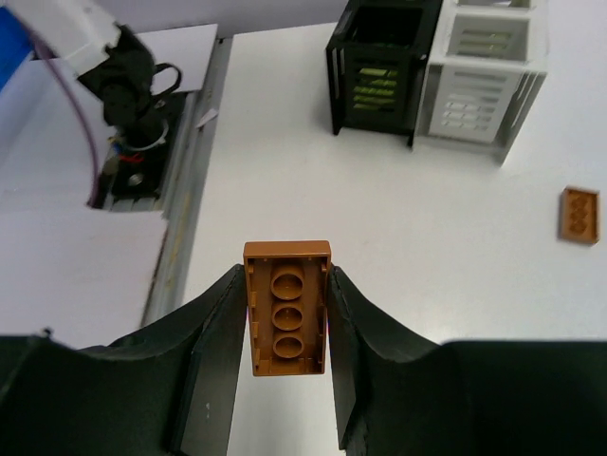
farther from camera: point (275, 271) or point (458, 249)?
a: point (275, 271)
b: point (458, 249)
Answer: b
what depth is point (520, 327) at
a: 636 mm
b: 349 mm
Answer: b
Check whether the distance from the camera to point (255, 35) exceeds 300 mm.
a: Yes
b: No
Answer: a
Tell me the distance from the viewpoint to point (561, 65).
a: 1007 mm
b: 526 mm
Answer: b
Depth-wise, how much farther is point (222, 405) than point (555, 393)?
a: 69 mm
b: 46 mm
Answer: a
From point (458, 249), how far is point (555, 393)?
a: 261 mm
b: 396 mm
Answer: b
